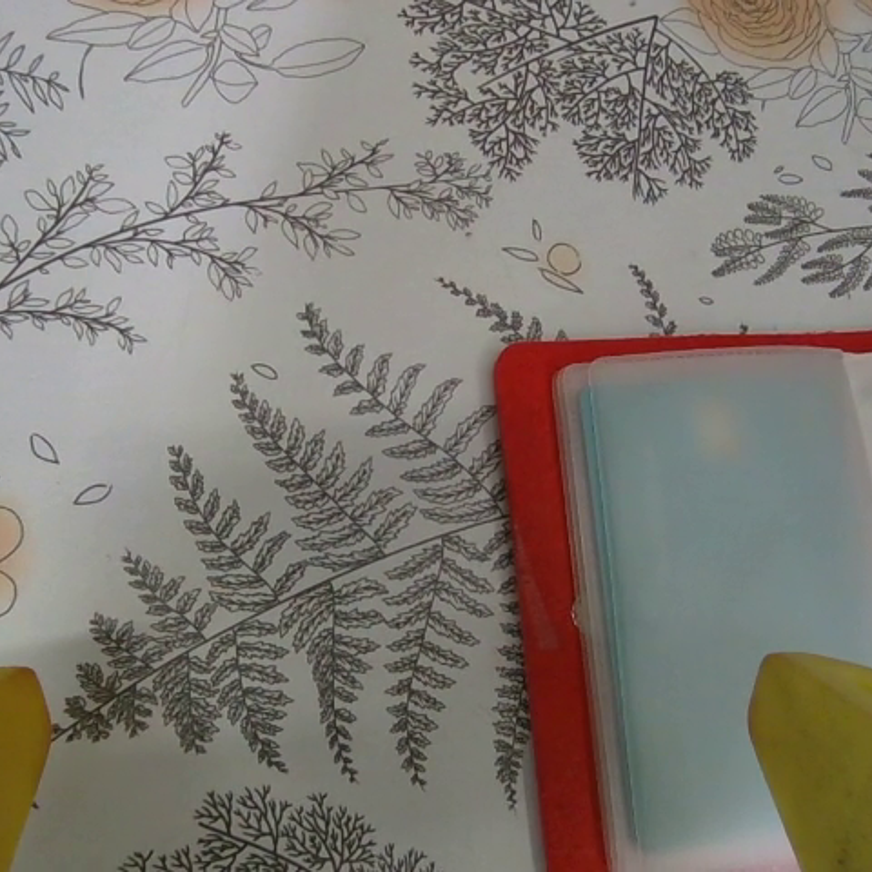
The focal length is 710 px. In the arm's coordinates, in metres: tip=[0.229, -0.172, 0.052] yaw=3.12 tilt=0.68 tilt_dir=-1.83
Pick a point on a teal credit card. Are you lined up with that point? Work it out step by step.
Teal credit card: pixel (731, 480)
Where the gripper would land, going straight down: (357, 664)
Offset right in the image ≈ 0.073 m
Offset up in the image ≈ 0.033 m
Image right, in the arm's axes = (cos(yaw), sin(yaw)) = (cos(3.12), sin(3.12)) = (-1.000, 0.022)
Image up, in the arm's axes = (-sin(yaw), cos(yaw)) = (-0.022, -1.000)
Move = offset right · image right + offset up · image up = 0.073 · (-1.000, 0.022) + 0.033 · (-0.022, -1.000) = (-0.074, -0.031) m
Target = tip + move = (0.229, -0.172) + (-0.074, -0.031) = (0.155, -0.203) m
Length of the move = √((-0.074)² + (-0.031)²) = 0.080 m
Lined up (within 0.02 m)? 0.080 ≥ 0.02, so no
